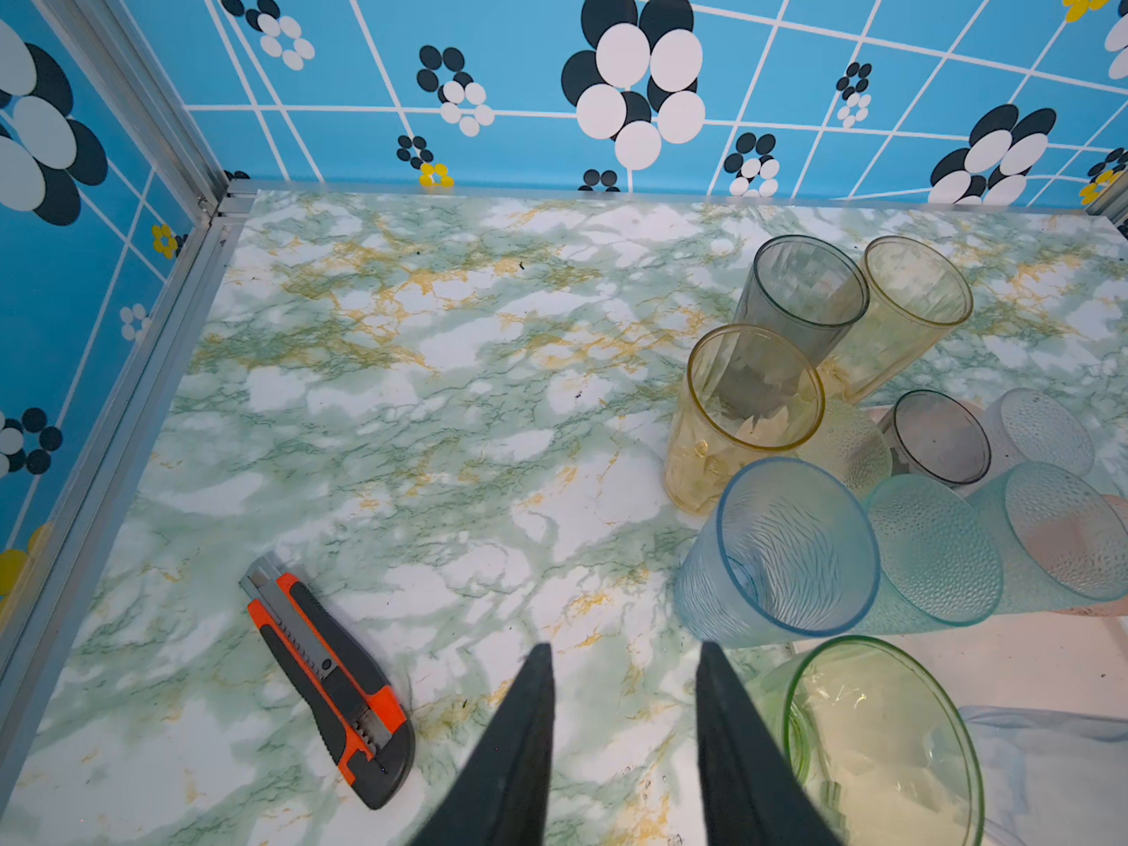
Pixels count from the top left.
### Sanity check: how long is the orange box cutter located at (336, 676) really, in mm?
166 millimeters

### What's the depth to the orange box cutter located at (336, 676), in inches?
11.2 inches

